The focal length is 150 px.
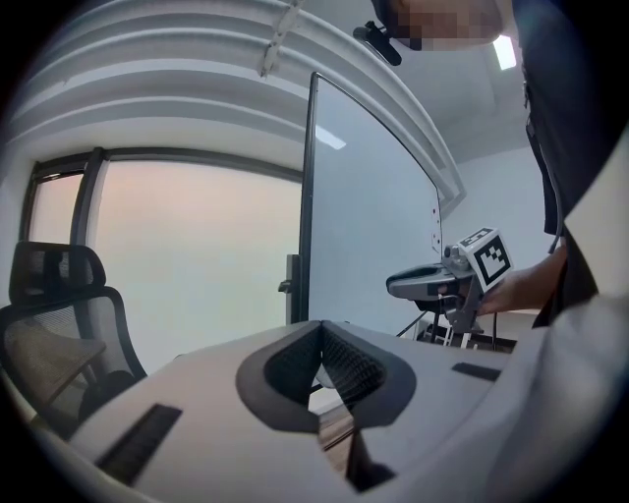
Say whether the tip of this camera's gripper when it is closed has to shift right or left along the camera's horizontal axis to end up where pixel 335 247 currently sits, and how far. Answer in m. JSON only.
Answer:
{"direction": "right", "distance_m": 0.033}

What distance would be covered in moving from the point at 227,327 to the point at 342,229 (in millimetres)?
953

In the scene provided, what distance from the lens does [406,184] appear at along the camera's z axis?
1.844 ft

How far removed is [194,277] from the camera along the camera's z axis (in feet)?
2.354

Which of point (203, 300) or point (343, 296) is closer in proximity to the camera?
point (343, 296)

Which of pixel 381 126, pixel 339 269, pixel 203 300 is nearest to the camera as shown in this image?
pixel 339 269

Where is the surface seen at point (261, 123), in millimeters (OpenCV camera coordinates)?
(-293, -678, 623)

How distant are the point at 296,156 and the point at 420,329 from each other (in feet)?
6.912

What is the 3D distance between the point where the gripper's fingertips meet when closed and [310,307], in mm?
183

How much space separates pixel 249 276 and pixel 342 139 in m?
0.883

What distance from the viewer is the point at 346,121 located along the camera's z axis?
1.171 ft

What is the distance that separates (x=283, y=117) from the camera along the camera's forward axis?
67.9 centimetres

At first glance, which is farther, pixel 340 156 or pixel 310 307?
pixel 340 156

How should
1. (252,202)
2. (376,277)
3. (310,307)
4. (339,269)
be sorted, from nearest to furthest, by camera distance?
1. (310,307)
2. (339,269)
3. (376,277)
4. (252,202)

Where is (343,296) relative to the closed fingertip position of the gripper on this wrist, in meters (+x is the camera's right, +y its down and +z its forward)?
(0.054, 0.054, 0.220)

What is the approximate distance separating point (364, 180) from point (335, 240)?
0.208 metres

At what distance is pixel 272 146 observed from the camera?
75.2cm

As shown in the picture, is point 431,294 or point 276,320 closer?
point 431,294

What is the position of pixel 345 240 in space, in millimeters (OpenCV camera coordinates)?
(66, -22, 336)

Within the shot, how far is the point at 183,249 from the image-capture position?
0.690 meters

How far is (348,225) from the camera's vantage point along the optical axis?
343 millimetres

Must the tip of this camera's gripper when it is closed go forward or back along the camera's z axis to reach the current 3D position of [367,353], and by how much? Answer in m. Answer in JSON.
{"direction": "back", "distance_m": 0.052}

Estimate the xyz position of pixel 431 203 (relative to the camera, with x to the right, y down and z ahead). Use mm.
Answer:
(745, -299, 796)

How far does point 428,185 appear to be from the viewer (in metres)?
0.793

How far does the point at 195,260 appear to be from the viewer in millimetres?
725

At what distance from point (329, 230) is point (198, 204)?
88.6 centimetres

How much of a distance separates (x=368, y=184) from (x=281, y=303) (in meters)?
0.922
